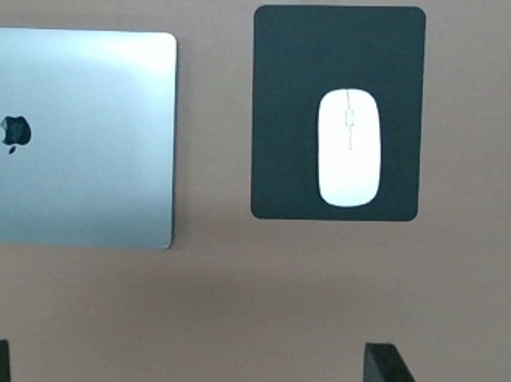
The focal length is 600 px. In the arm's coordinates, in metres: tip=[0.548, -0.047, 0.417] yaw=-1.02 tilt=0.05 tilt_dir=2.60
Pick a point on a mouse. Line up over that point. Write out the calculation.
Mouse: at (350, 149)
Where the gripper would land: (236, 146)
Error right in the image: about 0.109 m
Error up in the image: about -0.005 m
Image right, in the arm's axes = (cos(yaw), sin(yaw)) = (cos(-1.02), sin(-1.02)) = (0.523, -0.852)
Image up, in the arm's axes = (-sin(yaw), cos(yaw)) = (0.852, 0.523)
Move = error right * image right + error up * image up = 0.109 * (0.523, -0.852) + (-0.005) * (0.852, 0.523) = (0.053, -0.095) m
Goal = tip + move = (0.548, -0.047) + (0.053, -0.095) = (0.601, -0.142) m
Length of the move = sqrt(0.053^2 + (-0.095)^2) = 0.109 m
Lined up before the move (within 0.02 m)? 0.109 >= 0.02, so no
